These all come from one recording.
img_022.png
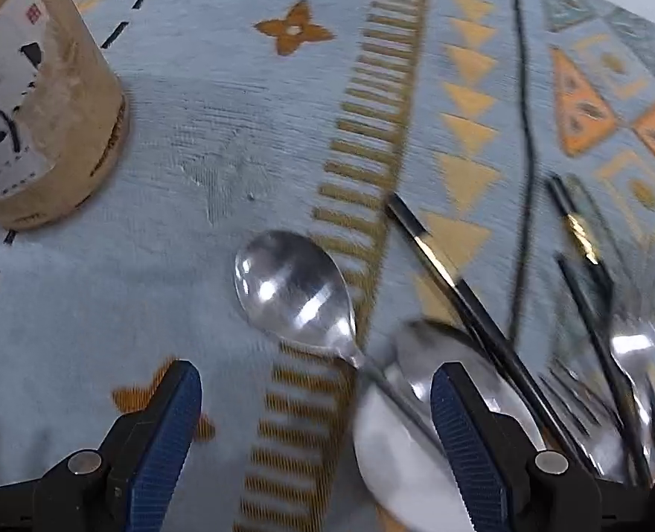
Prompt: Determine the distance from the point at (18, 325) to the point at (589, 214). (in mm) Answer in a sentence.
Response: The segment joining the point at (18, 325) and the point at (589, 214) has a length of 280 mm.

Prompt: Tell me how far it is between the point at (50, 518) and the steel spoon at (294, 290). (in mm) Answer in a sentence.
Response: distance from the point at (50, 518) to the steel spoon at (294, 290) is roughly 136 mm

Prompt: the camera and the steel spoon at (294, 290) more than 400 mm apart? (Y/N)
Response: N.

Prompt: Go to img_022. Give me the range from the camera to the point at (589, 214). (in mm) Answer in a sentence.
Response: From where the picture was taken, the point at (589, 214) is about 196 mm away.

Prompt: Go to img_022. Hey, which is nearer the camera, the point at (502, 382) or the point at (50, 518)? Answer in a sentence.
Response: Between the point at (502, 382) and the point at (50, 518), the lens is nearest to the point at (50, 518).

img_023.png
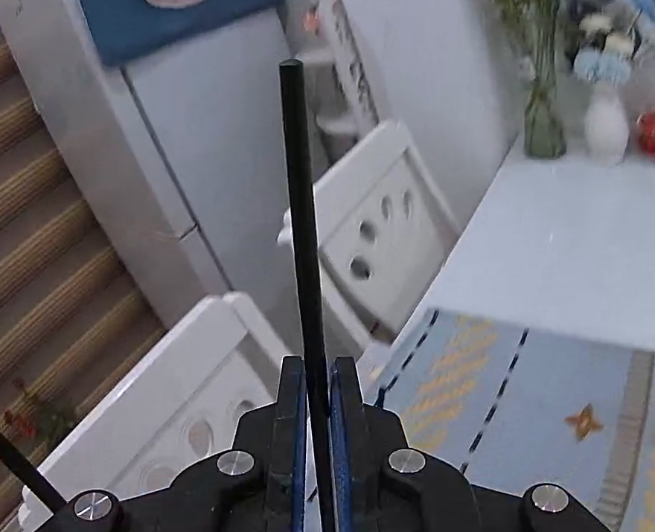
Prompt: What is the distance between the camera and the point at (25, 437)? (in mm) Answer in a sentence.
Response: The camera sees the point at (25, 437) at a depth of 1137 mm.

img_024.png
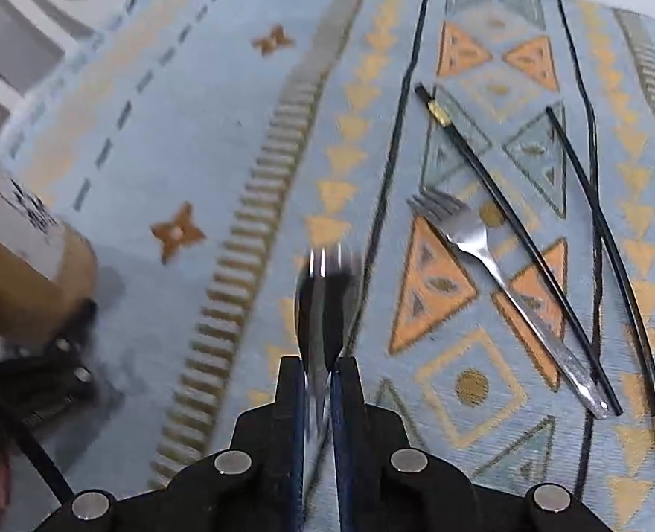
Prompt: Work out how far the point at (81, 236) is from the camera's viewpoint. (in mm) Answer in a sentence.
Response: The point at (81, 236) appears at a camera distance of 280 mm.

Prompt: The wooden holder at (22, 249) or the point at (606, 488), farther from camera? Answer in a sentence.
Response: Measured from the camera, the farther of the wooden holder at (22, 249) and the point at (606, 488) is the wooden holder at (22, 249).

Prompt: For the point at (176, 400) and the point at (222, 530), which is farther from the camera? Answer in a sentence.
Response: Checking the point at (176, 400) against the point at (222, 530), the farther from the camera turns out to be the point at (176, 400).

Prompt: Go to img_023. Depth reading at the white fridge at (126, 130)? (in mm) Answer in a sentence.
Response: The distance from the camera to the white fridge at (126, 130) is 816 mm.

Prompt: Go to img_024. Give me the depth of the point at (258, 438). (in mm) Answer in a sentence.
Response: The point at (258, 438) has a depth from the camera of 91 mm.

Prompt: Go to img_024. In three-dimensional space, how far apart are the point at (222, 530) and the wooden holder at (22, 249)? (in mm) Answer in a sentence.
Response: Measured in 3D, the distance from the point at (222, 530) to the wooden holder at (22, 249) is 218 mm.

